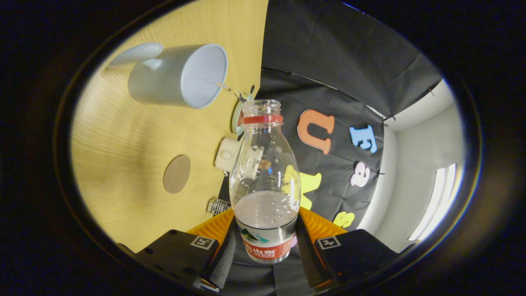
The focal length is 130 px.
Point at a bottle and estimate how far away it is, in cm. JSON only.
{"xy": [264, 181], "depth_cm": 9.1}
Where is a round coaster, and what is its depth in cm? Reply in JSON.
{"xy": [177, 174], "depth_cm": 26.8}
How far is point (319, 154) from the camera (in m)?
0.91
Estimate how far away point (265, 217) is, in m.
0.09
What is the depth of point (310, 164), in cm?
88.9
